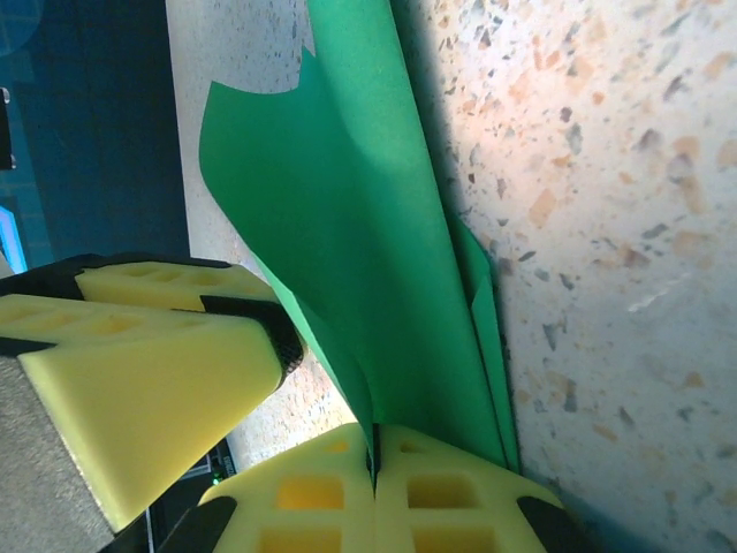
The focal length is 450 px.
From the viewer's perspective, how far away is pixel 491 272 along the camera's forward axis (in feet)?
0.24

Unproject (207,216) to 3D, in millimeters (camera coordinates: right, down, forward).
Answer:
(-140, -56, 387)

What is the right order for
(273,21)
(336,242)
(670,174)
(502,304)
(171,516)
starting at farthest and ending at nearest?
(171,516), (273,21), (336,242), (502,304), (670,174)

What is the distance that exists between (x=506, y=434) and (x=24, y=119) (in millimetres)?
647

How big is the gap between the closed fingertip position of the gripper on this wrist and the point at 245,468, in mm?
327

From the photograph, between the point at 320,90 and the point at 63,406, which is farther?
the point at 320,90

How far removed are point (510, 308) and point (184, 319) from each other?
0.06 m

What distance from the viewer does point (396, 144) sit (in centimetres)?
8.3

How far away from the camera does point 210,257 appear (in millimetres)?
415

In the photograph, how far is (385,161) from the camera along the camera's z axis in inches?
3.35

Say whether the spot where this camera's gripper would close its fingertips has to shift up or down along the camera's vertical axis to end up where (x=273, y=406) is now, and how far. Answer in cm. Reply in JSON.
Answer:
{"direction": "down", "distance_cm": 3.2}

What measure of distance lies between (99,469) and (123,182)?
1.922ft

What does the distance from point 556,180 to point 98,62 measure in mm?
632

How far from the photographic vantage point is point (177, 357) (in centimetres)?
8.1

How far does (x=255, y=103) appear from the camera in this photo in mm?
120

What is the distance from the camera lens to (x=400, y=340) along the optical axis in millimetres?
92

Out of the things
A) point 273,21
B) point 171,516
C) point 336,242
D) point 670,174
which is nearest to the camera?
point 670,174

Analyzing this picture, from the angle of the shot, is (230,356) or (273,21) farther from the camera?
(273,21)

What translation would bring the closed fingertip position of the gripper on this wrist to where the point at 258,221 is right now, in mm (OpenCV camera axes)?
(-29, -49, 19)

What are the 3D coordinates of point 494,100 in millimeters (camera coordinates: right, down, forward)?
(19, -27, 67)

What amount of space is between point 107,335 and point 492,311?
0.07 m

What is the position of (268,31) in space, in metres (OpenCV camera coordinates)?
(-0.037, -0.092, 0.164)

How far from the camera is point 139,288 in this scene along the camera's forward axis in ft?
0.36

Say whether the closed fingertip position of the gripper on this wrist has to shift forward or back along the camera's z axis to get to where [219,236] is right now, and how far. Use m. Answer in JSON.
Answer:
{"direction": "forward", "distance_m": 0.250}

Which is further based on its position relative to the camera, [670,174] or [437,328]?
[437,328]

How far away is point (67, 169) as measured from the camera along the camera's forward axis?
545 mm

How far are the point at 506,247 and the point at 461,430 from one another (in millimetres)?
35
